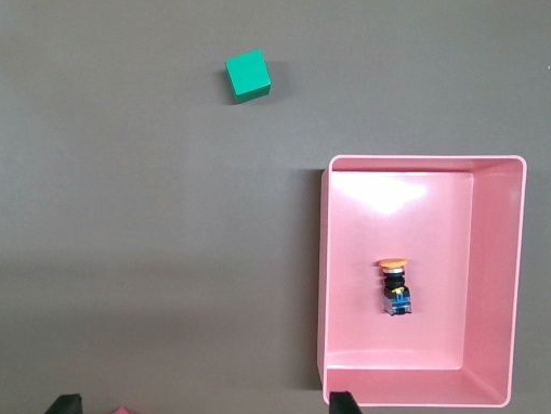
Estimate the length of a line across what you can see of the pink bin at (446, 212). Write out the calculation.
Physical size ≈ 25.2 cm
Opposite edges: (321, 278), (516, 282)
Size in pixels = √((516 − 321)² + (282 − 278)²) = 195 px
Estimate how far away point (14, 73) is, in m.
0.605
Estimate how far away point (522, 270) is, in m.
0.614
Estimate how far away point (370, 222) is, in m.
0.613
